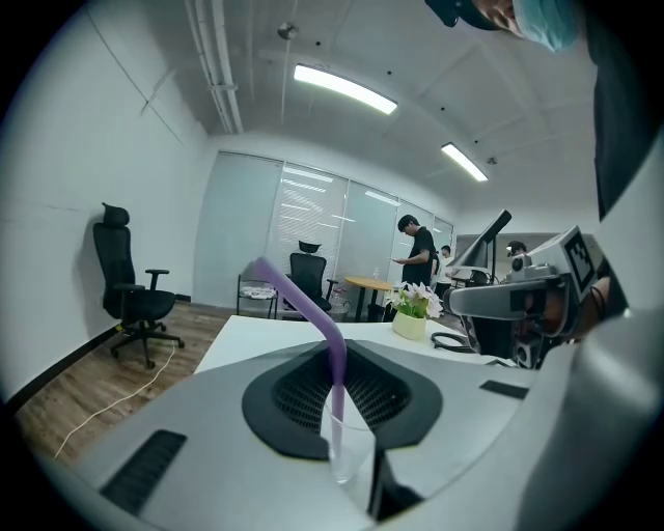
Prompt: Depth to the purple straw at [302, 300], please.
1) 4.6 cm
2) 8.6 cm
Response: 2

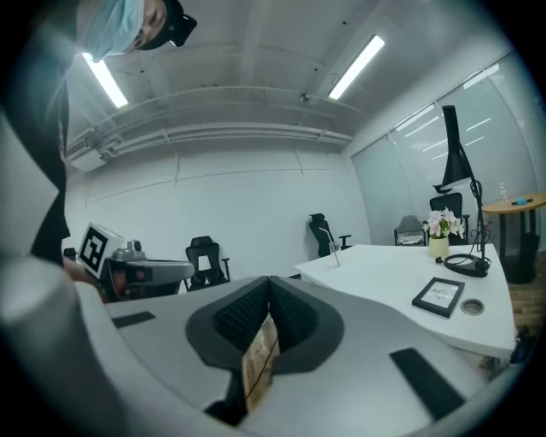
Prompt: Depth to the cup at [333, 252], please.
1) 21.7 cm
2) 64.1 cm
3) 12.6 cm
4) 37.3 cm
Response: 2

